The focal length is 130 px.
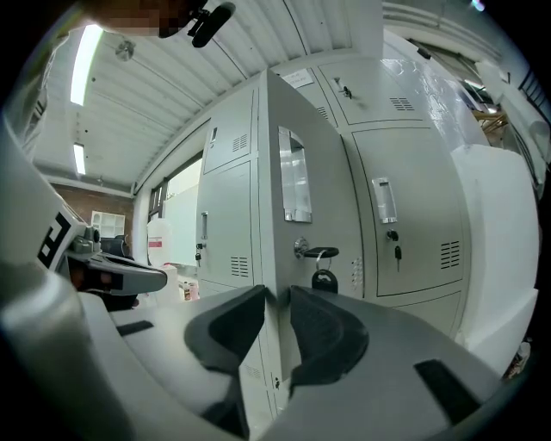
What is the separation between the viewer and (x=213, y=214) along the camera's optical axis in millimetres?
464

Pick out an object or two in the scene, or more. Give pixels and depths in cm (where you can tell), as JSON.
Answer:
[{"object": "key", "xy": [324, 254], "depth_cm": 11.5}, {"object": "open locker door", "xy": [296, 171]}]

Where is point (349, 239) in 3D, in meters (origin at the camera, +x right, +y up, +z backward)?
(0.122, -0.030, -0.200)

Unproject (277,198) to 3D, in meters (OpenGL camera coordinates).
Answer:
(0.001, 0.022, -0.119)

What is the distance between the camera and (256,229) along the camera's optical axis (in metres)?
0.379

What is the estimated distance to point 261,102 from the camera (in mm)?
131

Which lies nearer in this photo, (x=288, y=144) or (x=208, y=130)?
(x=288, y=144)

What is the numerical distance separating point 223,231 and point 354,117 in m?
0.553

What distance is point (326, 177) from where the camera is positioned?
171 mm

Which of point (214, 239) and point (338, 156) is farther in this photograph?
point (214, 239)

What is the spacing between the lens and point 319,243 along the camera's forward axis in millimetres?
142

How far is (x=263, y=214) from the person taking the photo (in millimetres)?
117

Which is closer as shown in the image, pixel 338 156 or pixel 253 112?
pixel 338 156

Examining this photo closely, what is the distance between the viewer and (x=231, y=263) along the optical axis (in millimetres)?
407

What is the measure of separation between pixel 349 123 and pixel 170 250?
1.734 meters

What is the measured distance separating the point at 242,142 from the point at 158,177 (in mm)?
3343

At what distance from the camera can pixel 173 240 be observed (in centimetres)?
199.1

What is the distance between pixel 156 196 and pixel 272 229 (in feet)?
13.769
